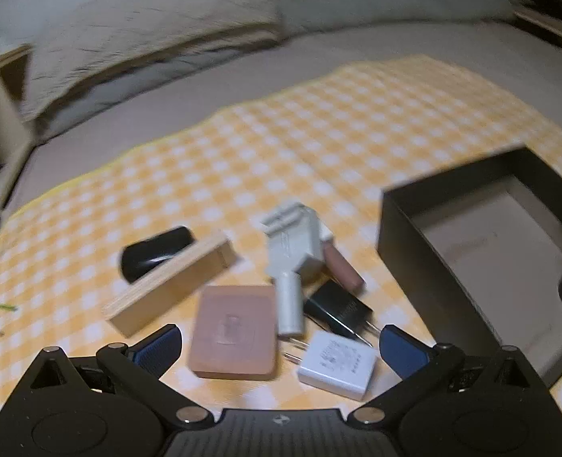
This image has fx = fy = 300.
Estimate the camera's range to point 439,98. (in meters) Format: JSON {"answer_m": 0.426}
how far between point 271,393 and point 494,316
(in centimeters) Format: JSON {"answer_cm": 18.6}
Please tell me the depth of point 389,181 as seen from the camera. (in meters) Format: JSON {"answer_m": 0.316}
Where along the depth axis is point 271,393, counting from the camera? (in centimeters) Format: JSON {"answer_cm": 18.5}
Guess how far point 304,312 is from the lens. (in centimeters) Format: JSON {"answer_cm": 22.4}
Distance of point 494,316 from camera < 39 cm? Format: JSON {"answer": true}
